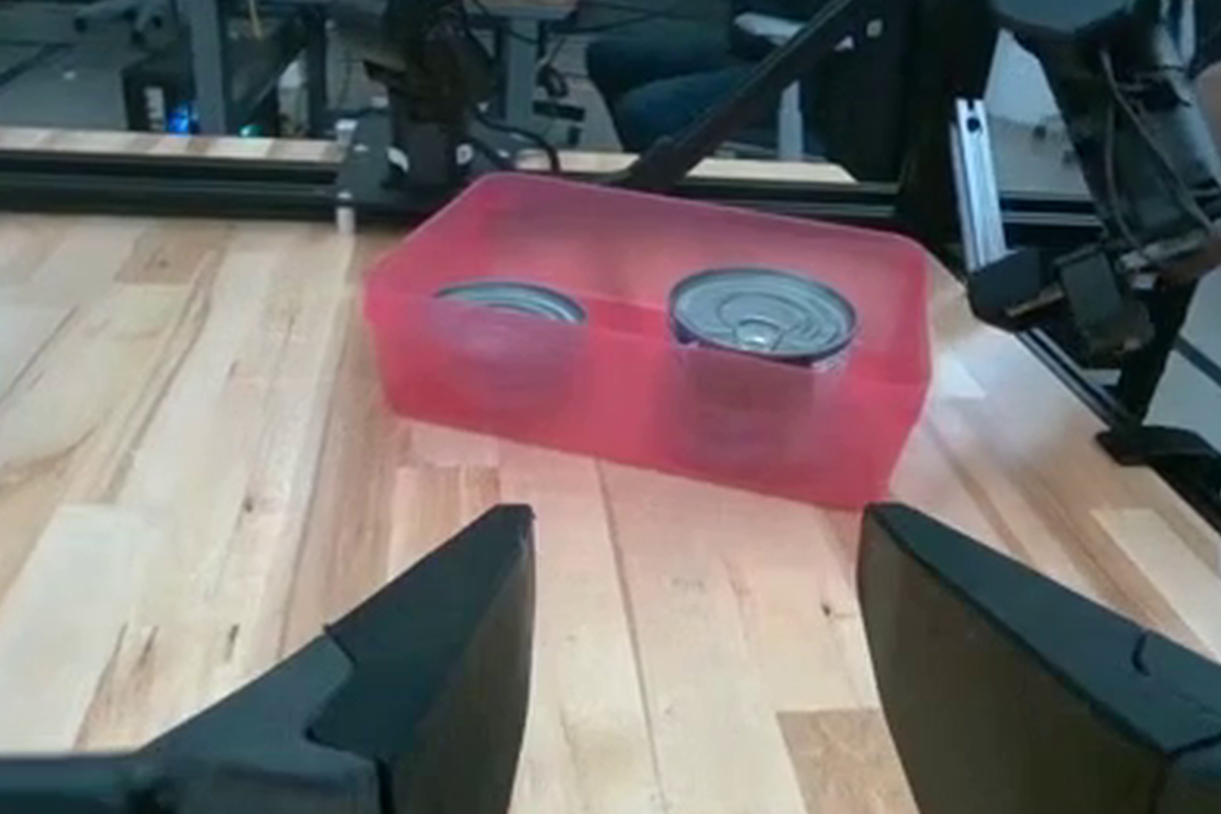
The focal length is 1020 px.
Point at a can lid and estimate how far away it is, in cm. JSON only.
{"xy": [749, 311], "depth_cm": 45.9}
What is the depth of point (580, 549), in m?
0.41
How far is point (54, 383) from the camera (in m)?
0.48
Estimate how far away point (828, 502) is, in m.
0.45
